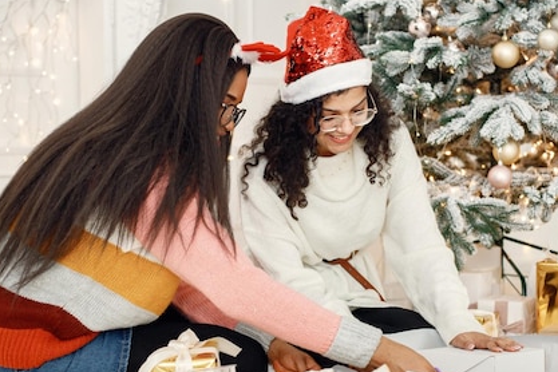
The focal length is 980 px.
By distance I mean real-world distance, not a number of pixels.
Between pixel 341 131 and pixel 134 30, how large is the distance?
1.71 metres

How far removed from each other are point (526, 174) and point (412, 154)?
0.69m

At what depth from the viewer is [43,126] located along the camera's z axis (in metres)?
3.65

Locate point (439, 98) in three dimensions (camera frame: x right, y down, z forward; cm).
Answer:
(47, -26, 289)

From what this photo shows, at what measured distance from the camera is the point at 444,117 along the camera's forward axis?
2.82 metres

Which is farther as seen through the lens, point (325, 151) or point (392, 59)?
point (392, 59)

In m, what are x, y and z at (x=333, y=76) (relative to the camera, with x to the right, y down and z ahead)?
(0.12, -0.23, 2.08)

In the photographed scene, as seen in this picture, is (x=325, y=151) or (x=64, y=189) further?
(x=325, y=151)

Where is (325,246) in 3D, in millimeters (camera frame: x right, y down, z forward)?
(108, 140, 2249)

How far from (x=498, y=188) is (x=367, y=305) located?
721 mm

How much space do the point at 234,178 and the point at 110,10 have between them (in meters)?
0.76

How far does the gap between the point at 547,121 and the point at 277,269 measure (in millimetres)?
1045

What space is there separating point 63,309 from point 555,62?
1.71 m

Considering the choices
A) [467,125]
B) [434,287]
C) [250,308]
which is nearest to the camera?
[250,308]

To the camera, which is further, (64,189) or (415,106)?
(415,106)

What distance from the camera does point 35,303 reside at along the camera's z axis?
180 cm

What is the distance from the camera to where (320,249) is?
2.26m

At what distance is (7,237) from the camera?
1803 millimetres

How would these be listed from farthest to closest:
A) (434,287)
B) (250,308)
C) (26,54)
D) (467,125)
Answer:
(26,54)
(467,125)
(434,287)
(250,308)

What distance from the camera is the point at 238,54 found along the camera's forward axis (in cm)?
182

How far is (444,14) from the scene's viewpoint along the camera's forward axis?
9.43ft

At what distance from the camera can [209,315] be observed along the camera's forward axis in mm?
2109

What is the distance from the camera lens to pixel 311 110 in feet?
7.08
